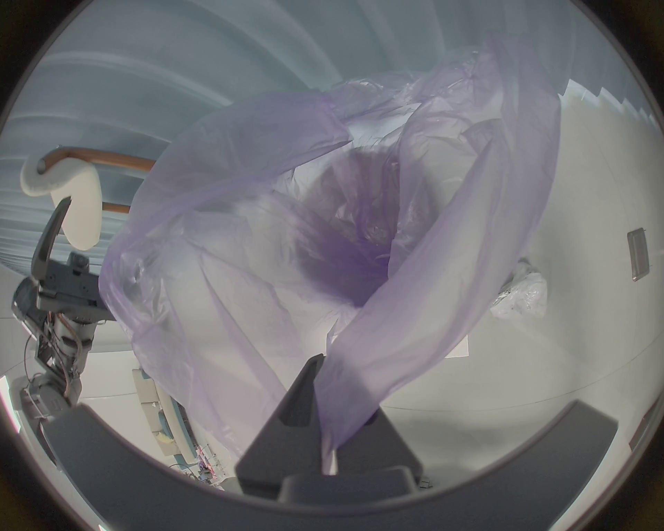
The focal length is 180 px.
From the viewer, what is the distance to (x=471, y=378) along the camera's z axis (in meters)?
0.28

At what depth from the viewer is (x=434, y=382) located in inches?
12.93

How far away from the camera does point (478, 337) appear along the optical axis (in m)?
0.29

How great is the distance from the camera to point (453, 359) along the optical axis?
31.2 centimetres

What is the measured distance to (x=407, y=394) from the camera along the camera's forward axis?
360mm

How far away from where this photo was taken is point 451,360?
31.4 centimetres

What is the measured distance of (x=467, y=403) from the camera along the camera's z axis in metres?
0.27
